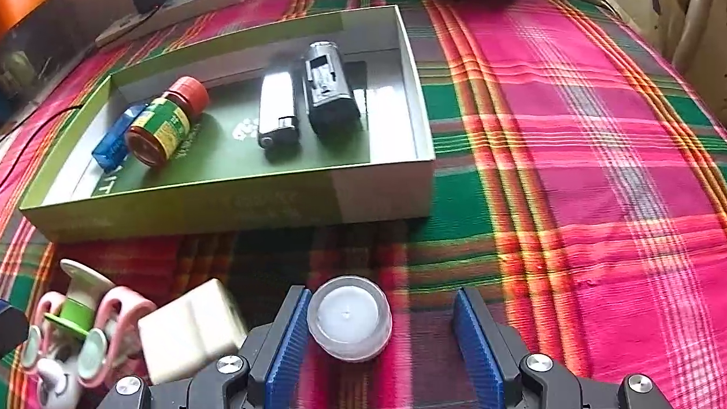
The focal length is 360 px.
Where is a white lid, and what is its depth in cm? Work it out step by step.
Location: (348, 317)
Edges: (339, 276), (360, 361)
Apparent span = √((360 − 339)² + (361 − 276)²) = 88 px
Real span ≈ 2.9 cm
Distance = focal length × real span ÷ apparent span = 360 × 2.9 ÷ 88 = 11.9 cm
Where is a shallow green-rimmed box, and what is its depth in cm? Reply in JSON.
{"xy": [371, 174], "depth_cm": 12.8}
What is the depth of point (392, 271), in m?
0.138
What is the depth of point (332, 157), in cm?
17.7
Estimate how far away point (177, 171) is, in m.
0.184
